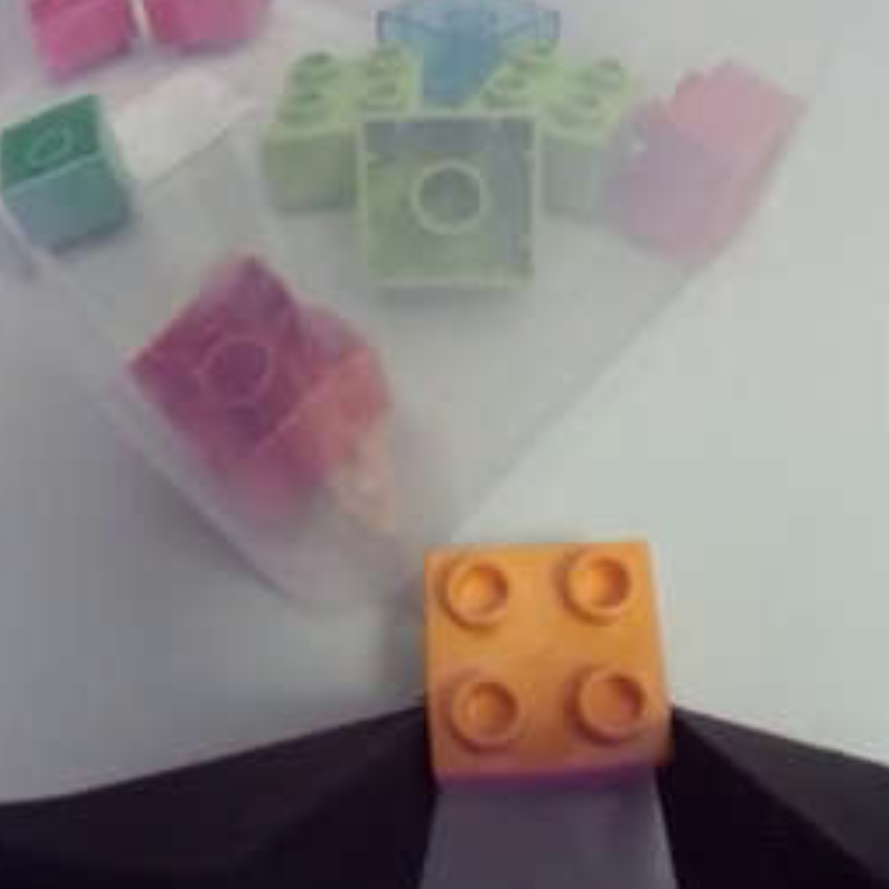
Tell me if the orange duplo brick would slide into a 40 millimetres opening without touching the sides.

yes

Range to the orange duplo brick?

about 97 millimetres

